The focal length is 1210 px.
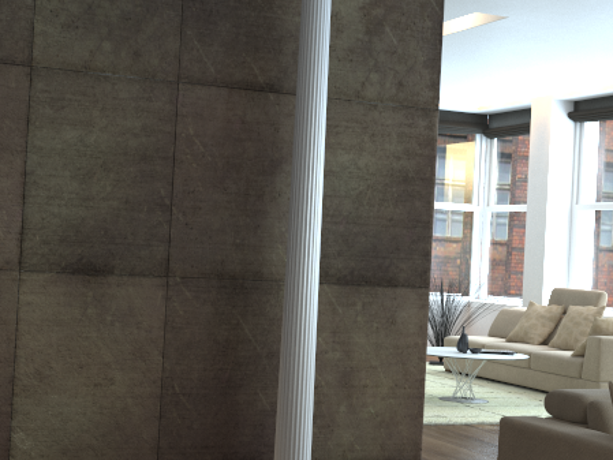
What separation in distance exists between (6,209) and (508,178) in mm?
9773

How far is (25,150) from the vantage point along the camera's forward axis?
5.92 meters

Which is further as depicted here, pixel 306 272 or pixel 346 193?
pixel 346 193

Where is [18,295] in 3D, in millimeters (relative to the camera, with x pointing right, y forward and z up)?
(-1409, 5908, -320)

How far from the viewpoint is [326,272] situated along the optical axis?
6569 mm

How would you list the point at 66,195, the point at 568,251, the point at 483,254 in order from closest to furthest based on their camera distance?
the point at 66,195
the point at 568,251
the point at 483,254

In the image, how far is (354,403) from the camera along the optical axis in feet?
21.8

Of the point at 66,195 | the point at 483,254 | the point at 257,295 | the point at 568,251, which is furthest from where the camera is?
the point at 483,254

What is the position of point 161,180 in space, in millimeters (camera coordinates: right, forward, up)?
(-741, 6193, 252)

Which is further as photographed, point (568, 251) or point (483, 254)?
point (483, 254)

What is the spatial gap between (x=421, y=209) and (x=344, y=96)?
0.78 m

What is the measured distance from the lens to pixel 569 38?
9801 mm

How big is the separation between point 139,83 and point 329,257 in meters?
1.39

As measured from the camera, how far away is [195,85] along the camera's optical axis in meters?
6.27

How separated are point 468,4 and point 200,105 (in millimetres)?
3117

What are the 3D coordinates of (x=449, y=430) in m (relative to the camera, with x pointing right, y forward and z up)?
(0.98, 8.27, -1.37)

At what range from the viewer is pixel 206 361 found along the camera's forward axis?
248 inches

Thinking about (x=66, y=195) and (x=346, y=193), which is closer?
(x=66, y=195)

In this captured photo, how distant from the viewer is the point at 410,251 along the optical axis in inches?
267

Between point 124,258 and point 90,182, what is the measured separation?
0.42m

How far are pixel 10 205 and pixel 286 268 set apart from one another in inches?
56.0

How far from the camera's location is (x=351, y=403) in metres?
6.63

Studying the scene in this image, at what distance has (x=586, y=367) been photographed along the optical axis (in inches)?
402
